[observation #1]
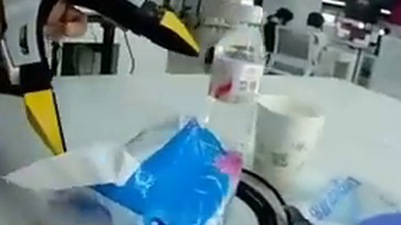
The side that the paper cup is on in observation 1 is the right.
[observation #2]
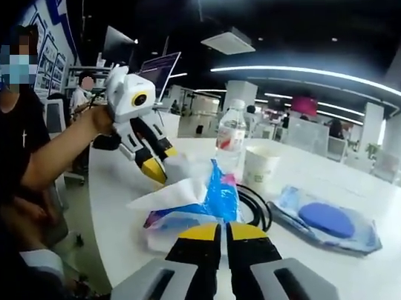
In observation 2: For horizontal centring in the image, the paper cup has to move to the left.
